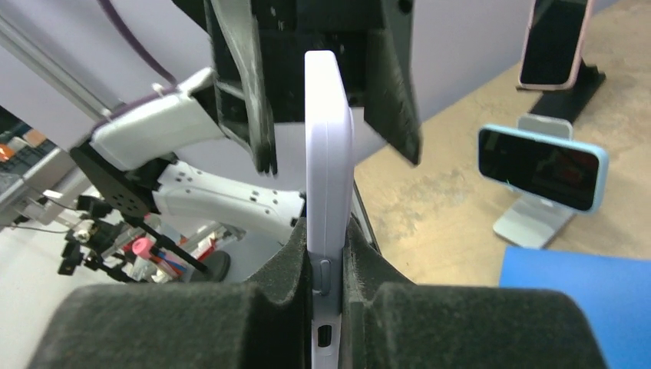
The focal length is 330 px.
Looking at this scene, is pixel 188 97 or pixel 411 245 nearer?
pixel 188 97

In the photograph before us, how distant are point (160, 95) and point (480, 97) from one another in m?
0.564

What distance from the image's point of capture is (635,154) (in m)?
0.406

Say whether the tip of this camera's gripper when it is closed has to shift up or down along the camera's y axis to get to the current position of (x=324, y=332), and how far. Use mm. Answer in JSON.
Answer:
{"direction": "down", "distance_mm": 33}

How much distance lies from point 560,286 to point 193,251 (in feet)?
2.576

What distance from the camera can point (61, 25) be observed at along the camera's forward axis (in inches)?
20.93

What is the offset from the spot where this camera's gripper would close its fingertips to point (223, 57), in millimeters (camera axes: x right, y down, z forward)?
(-54, -84, 23)

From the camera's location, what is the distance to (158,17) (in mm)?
537

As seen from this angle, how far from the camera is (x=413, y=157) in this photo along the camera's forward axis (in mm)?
141

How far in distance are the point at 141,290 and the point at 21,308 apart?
8.006ft

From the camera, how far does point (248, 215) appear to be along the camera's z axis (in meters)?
0.454

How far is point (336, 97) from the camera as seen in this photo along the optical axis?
92mm

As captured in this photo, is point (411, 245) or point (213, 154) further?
point (213, 154)

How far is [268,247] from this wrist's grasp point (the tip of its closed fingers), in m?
0.579

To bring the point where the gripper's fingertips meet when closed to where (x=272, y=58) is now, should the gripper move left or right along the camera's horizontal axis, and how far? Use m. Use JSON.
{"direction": "left", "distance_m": 0.031}

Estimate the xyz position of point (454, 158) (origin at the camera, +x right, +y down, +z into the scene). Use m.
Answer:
(0.213, -0.055, 0.579)

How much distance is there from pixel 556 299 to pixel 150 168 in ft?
1.595

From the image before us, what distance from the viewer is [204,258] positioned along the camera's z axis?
2.586ft

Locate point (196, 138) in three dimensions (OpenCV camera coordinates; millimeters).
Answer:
(-146, -55, 357)

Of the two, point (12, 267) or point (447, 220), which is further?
point (12, 267)

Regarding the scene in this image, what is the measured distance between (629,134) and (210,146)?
692 mm

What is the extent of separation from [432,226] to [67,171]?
1006 mm

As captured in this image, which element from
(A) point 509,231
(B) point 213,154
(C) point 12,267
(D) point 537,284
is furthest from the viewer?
(C) point 12,267

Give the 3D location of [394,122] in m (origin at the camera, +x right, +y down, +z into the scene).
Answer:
(0.029, -0.031, 0.153)

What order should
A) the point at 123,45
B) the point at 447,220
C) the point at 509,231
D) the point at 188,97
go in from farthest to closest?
the point at 123,45 > the point at 447,220 > the point at 509,231 > the point at 188,97

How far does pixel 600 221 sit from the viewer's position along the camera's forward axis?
379 mm

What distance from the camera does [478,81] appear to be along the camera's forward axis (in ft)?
2.240
